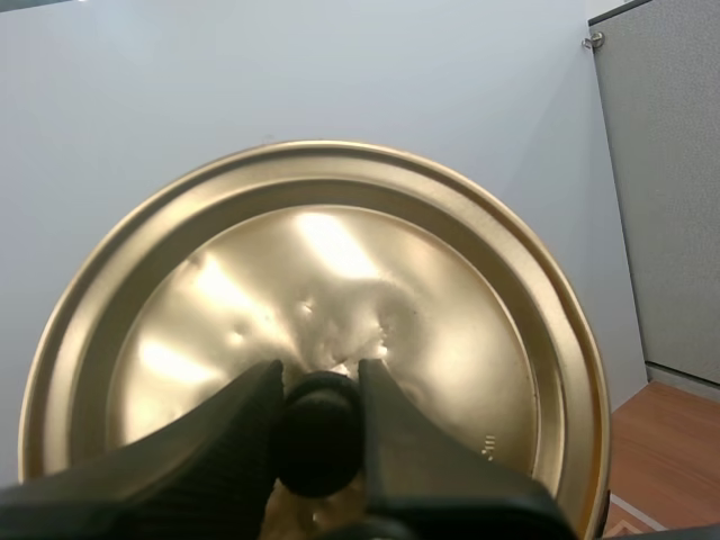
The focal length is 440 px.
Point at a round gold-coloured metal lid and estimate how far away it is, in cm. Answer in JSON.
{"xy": [450, 282], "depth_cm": 14.1}
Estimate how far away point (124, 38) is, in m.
0.39
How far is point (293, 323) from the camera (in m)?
0.14
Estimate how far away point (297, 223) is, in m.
0.14
